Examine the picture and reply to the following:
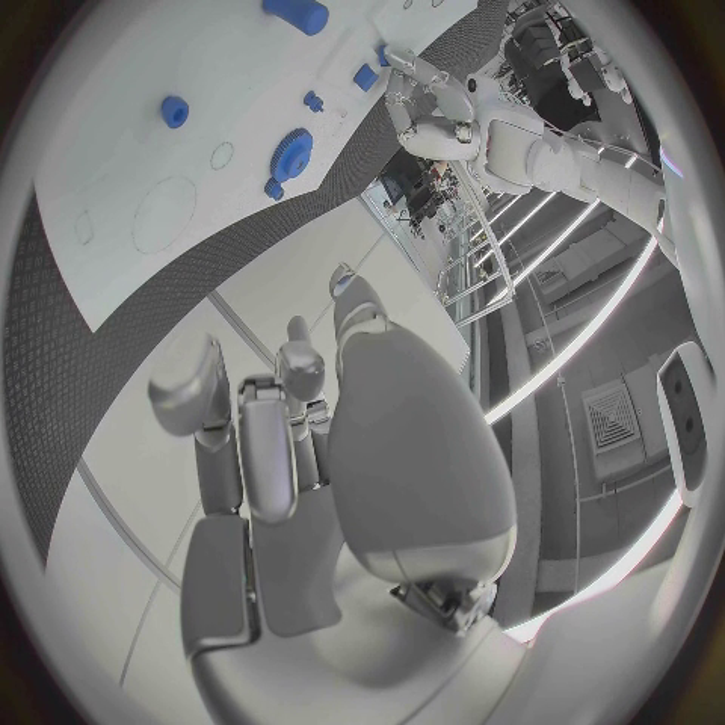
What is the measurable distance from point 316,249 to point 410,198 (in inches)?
48.82

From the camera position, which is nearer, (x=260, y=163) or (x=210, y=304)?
(x=260, y=163)

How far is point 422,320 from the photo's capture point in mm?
1375

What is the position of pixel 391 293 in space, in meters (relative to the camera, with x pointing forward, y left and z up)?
(1.308, -0.234, 0.364)

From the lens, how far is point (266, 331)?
0.920 metres

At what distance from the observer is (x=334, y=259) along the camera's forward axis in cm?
116.4

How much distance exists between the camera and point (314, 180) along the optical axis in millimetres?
334

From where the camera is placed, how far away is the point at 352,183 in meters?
0.537

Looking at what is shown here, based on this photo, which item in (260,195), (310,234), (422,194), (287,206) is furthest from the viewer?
(422,194)

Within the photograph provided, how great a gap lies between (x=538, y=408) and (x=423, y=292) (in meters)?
2.081

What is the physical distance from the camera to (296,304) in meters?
1.046

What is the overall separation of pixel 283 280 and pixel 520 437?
2.774 metres

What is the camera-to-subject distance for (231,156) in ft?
0.450

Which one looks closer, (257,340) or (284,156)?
(284,156)

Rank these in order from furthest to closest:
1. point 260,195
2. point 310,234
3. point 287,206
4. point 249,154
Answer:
point 310,234, point 287,206, point 260,195, point 249,154

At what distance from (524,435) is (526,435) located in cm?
2.1

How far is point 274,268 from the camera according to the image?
3.193ft

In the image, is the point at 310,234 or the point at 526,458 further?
the point at 526,458

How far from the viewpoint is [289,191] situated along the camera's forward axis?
0.958ft

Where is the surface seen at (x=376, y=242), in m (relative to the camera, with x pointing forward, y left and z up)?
(1.280, -0.136, 0.647)

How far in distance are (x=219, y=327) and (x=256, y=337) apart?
0.570 ft

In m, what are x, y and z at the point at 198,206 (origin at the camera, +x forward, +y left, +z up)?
(0.148, 0.162, 0.129)

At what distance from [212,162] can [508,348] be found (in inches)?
138.18
